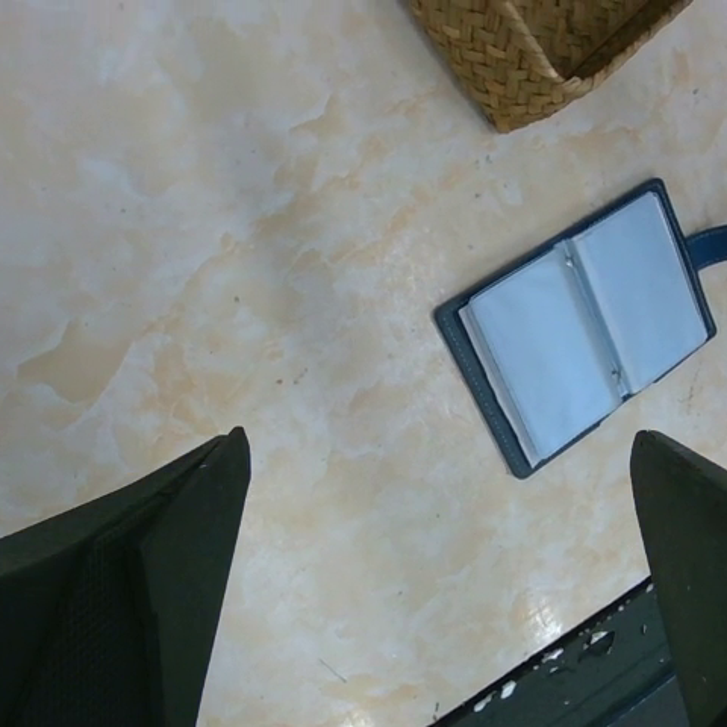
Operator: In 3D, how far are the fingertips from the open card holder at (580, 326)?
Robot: 21.8 cm.
